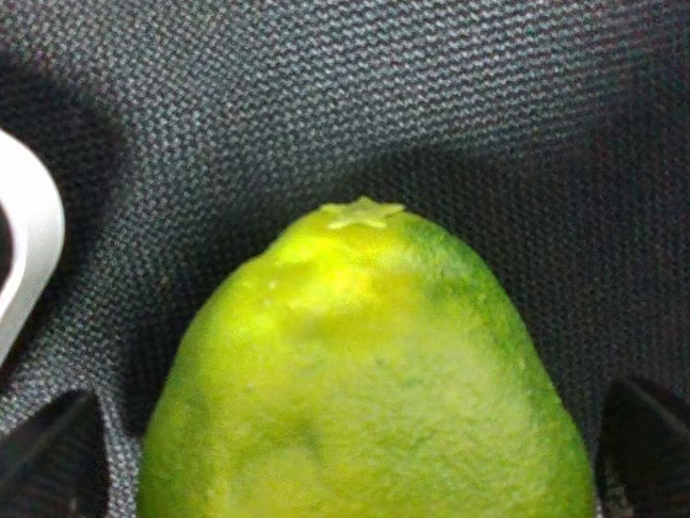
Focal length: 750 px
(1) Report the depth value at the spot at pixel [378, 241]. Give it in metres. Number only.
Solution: 0.094
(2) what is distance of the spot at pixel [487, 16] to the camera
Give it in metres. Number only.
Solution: 0.117
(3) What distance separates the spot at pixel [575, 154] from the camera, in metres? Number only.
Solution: 0.123
